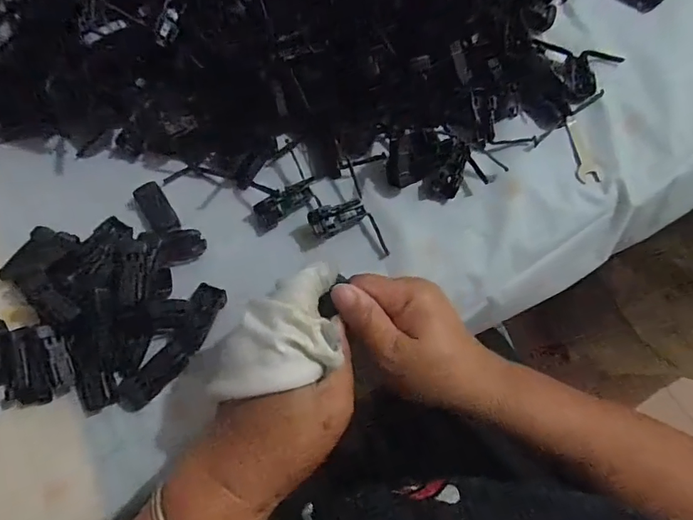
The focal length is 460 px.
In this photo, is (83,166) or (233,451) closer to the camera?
(233,451)

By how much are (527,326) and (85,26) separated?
1047 mm

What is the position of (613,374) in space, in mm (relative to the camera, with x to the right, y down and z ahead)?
(539, 231, 934)

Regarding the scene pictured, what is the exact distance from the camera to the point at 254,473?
233 mm

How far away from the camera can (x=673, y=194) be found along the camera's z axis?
1.310 feet

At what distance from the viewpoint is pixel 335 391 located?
10.02 inches

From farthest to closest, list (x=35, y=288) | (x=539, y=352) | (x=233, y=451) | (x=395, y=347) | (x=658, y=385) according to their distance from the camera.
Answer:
(x=539, y=352)
(x=658, y=385)
(x=35, y=288)
(x=395, y=347)
(x=233, y=451)

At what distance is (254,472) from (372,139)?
266 millimetres

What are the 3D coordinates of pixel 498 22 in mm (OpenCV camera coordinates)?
(125, -196, 381)

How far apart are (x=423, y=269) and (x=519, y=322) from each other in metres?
0.870

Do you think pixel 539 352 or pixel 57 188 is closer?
pixel 57 188

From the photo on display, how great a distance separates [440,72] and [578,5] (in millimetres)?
204

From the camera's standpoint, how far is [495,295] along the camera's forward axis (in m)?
0.360

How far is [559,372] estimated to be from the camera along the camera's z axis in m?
1.041

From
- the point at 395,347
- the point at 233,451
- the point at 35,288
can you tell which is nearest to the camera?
the point at 233,451

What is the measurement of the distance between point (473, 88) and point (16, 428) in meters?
0.421

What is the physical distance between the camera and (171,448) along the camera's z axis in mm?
312

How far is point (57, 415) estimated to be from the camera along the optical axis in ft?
1.043

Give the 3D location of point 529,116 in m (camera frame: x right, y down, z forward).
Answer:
(0.158, -0.125, 0.401)

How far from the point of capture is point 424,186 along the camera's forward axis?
37.9 cm

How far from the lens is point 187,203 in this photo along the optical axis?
14.78 inches

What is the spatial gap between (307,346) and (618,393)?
0.933m
